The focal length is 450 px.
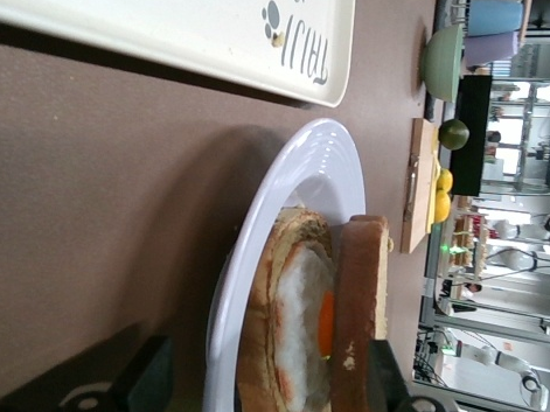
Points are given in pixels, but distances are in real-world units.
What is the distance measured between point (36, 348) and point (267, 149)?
0.154 metres

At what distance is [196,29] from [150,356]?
0.119 m

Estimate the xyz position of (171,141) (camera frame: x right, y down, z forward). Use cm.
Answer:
(-3.9, -2.4, 17.3)

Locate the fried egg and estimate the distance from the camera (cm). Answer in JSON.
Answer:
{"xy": [301, 314], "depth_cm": 21.6}

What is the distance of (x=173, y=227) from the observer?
18.1 centimetres

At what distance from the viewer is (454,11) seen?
0.976 m

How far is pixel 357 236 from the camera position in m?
0.209

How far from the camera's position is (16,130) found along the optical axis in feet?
0.383

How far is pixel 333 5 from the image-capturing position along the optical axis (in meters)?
0.311

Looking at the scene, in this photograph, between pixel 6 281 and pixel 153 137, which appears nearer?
pixel 6 281

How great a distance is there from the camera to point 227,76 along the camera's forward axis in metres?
0.178

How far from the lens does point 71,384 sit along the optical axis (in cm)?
14.3

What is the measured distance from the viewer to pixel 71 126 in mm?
131

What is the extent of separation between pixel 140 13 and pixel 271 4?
0.327 feet

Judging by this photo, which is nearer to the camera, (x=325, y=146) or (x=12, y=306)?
(x=12, y=306)

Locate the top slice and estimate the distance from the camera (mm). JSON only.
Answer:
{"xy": [361, 314], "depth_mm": 193}

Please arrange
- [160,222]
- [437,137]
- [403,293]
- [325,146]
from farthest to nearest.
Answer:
[437,137]
[403,293]
[325,146]
[160,222]

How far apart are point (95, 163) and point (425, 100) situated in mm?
836

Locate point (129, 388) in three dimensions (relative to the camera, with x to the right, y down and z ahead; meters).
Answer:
(-0.039, 0.049, 0.123)
